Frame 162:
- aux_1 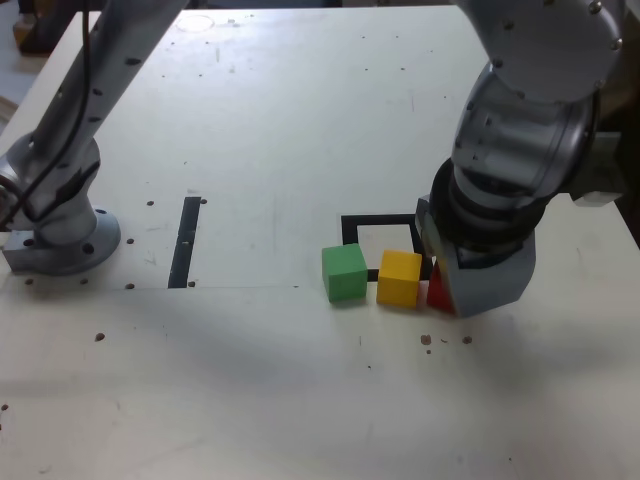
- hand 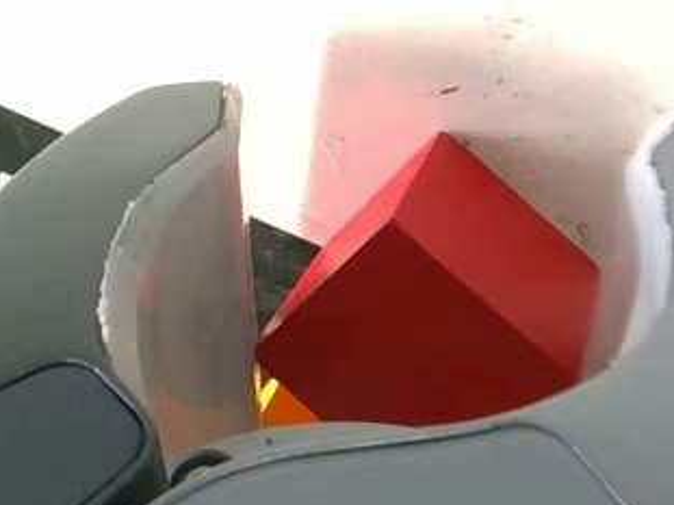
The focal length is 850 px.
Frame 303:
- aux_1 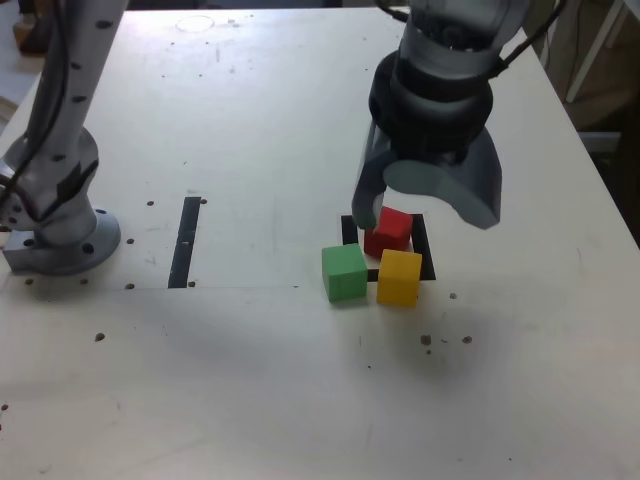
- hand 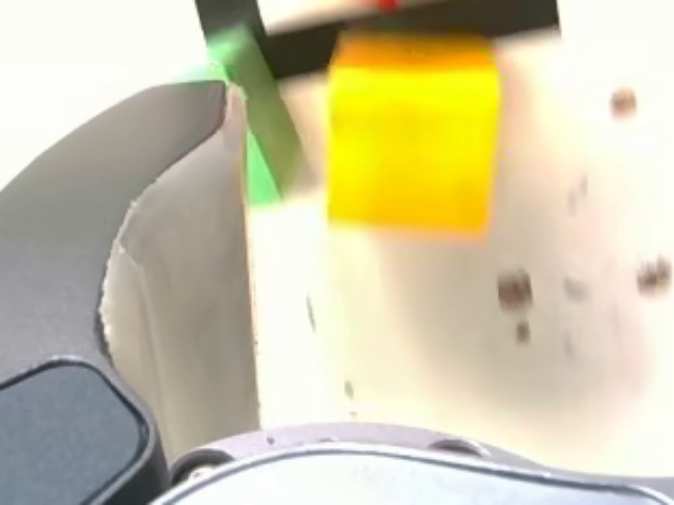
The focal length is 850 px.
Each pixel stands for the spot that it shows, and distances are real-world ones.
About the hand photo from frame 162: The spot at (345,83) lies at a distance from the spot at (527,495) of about 11.6 cm.
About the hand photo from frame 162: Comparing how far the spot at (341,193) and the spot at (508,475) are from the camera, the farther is the spot at (341,193).
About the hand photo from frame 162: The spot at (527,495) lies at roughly 6.0 cm from the camera.
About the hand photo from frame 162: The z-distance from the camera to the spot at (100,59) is 18.0 cm.
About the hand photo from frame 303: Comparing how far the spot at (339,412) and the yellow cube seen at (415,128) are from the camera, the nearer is the yellow cube seen at (415,128).
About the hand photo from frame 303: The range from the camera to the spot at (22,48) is 24.7 cm.
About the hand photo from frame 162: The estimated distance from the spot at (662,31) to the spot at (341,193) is 6.7 cm.
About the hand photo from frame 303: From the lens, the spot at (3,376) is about 7.2 cm away.
